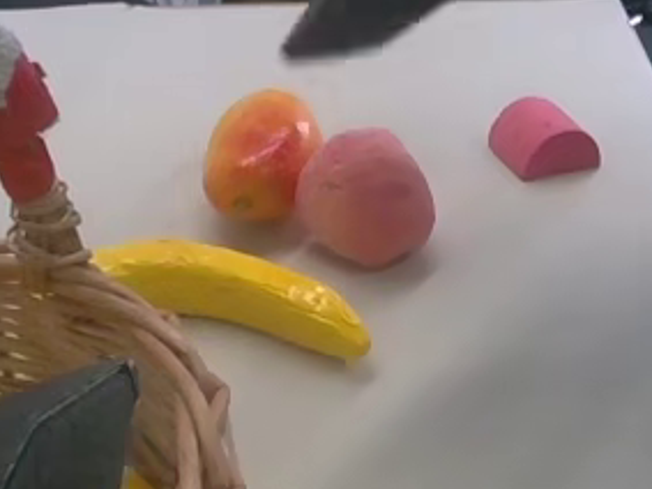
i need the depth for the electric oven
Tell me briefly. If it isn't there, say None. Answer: None
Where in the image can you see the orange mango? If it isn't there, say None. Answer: (261,151)
